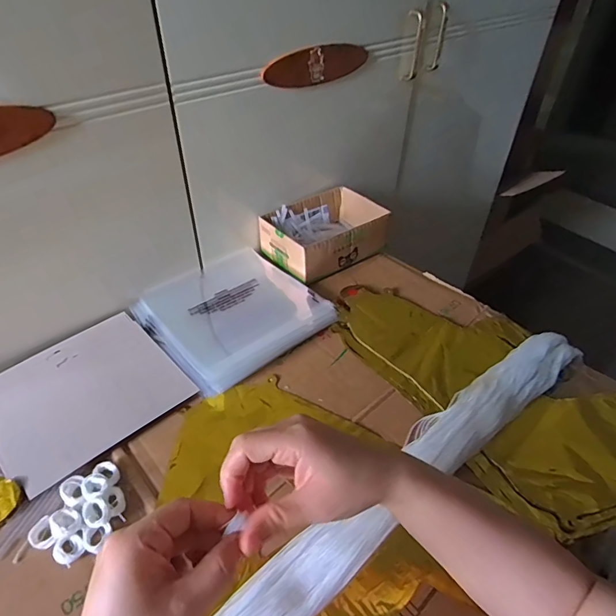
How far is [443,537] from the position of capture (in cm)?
31.6

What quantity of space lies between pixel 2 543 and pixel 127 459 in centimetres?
12.2

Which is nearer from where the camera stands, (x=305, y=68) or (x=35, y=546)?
(x=35, y=546)

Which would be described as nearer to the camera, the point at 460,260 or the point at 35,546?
the point at 35,546

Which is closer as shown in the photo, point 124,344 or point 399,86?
point 124,344

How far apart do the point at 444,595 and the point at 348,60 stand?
2.259ft

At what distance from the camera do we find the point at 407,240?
1.367 meters

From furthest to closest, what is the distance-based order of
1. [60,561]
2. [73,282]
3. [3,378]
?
1. [73,282]
2. [3,378]
3. [60,561]

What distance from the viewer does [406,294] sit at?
68.9 cm

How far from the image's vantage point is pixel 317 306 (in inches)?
25.22

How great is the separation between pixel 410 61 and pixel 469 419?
1.949 ft

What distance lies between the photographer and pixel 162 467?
0.464 meters

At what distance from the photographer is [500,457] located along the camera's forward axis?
48.7 centimetres

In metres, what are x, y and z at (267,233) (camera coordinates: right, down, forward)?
(-0.064, -0.120, 0.709)

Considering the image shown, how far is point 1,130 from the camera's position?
0.428 meters

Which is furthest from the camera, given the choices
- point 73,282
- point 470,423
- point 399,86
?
point 399,86

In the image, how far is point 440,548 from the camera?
326mm

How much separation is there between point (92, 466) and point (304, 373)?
255 millimetres

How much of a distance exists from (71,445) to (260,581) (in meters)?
0.251

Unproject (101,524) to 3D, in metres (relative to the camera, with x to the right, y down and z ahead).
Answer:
(-0.193, 0.201, 0.409)

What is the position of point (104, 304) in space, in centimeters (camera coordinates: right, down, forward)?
(-29.8, -0.5, 64.3)

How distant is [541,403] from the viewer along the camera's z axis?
536mm
